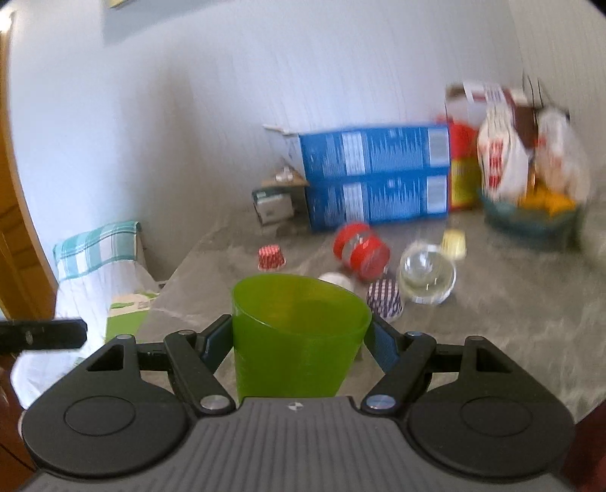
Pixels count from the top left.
Q1. Guess how far the surface at <379, 116> is from the lens.
A1. 72.5 cm

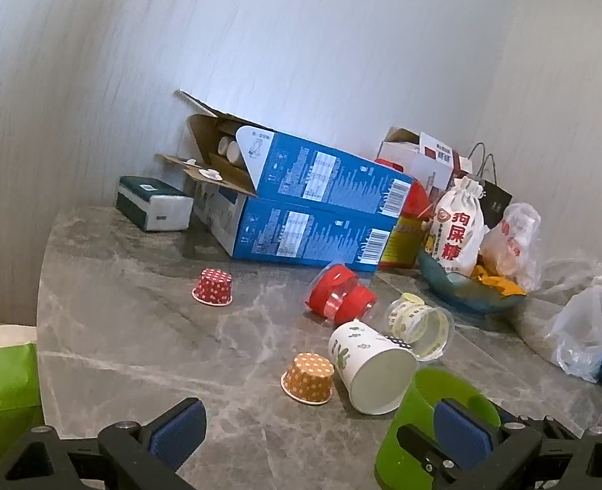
Q2. Guess how far the surface at <430, 237> is from the lens.
A2. 73.2 cm

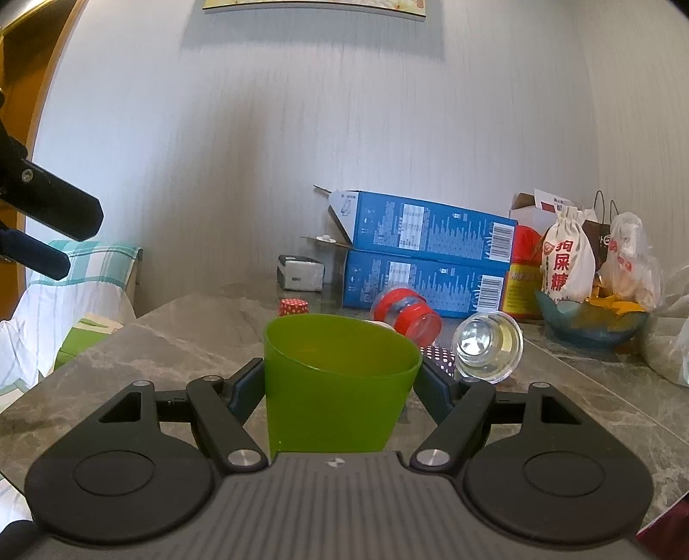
Q3. Guess how far the surface at <488, 320> is from the lens.
A3. 30.6 cm

